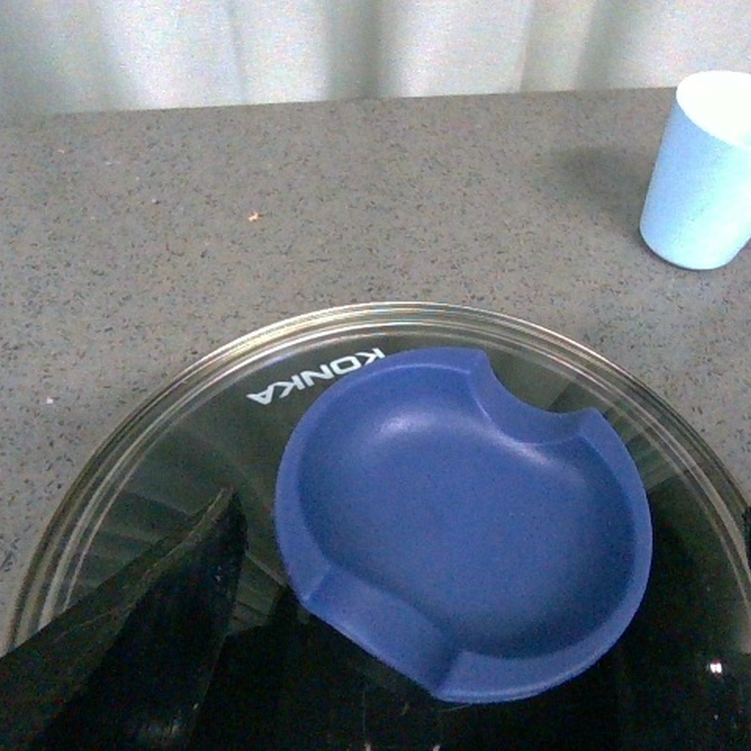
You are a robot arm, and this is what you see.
Which thirds line could the cup reach without crossing the centre of the frame: left or right? Format: JSON
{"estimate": "right"}
Turn this picture through a full turn: is the cup then on the left or right of it? Format: JSON
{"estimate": "right"}
